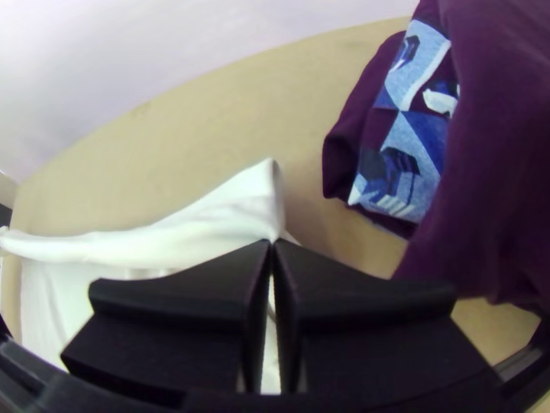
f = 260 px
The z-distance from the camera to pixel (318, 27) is 35 cm.
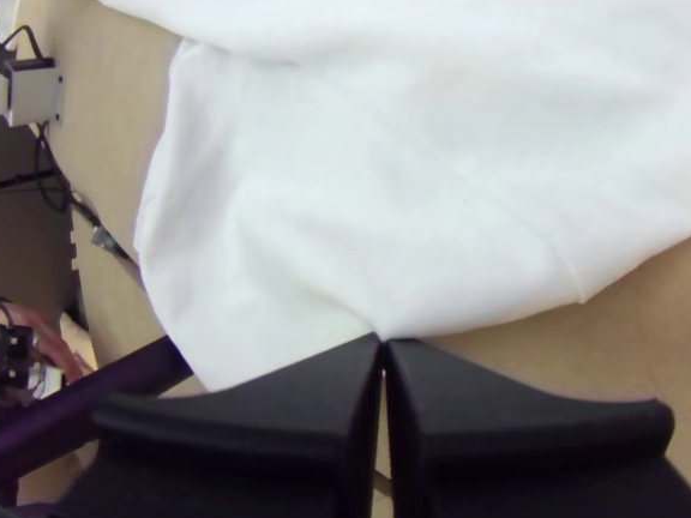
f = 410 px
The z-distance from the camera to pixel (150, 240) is 18 cm.
